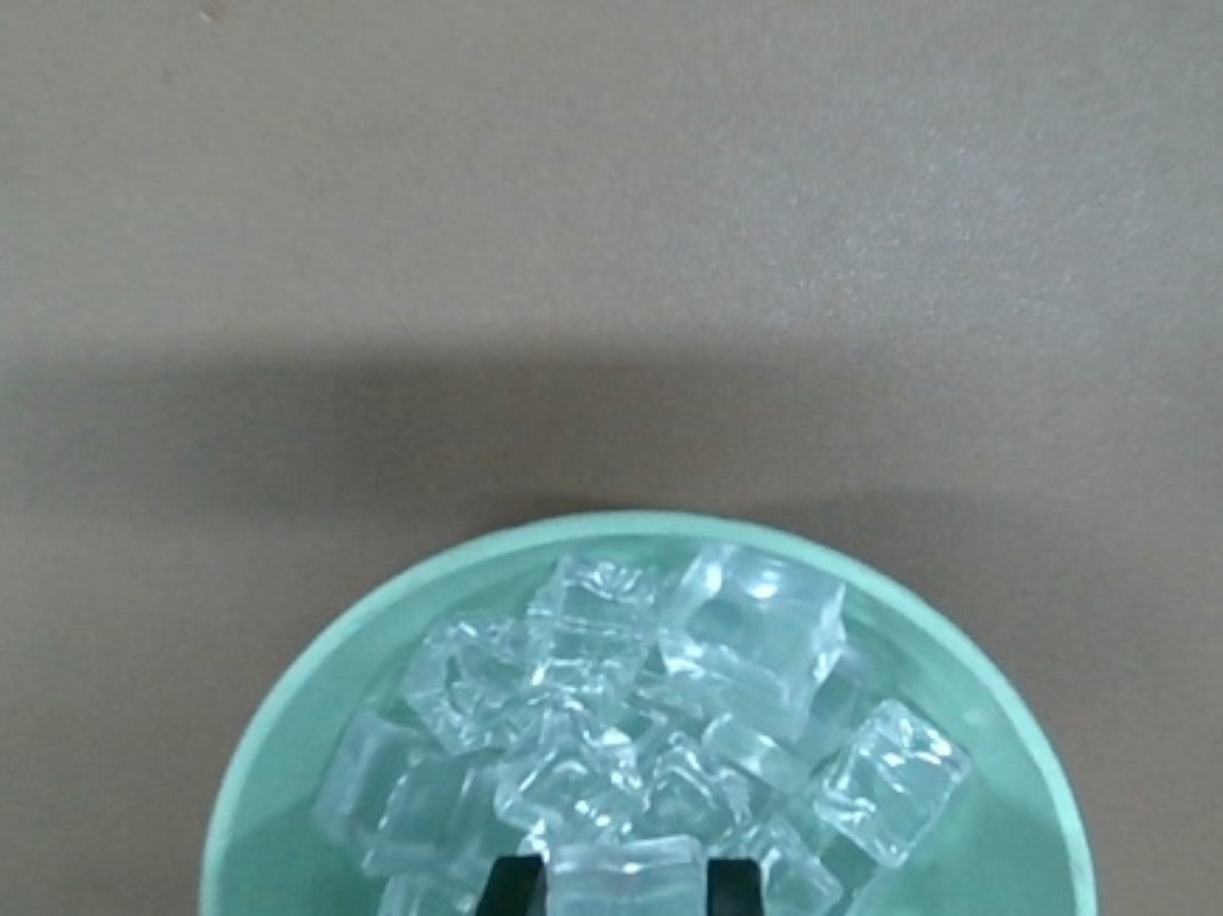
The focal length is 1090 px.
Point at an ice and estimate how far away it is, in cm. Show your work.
Position in the image: (889, 787)
Endpoints: (847, 836), (934, 730)
Size in pixels = sqrt((934 - 847)^2 + (836 - 730)^2) = 137 px
Actual size ≈ 2.4 cm
Distance from the camera = focal length * actual size / size in pixels = 1090 * 2.4 / 137 = 19.1 cm
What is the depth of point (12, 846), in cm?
22.2
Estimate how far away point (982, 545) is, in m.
0.206
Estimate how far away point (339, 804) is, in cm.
18.4
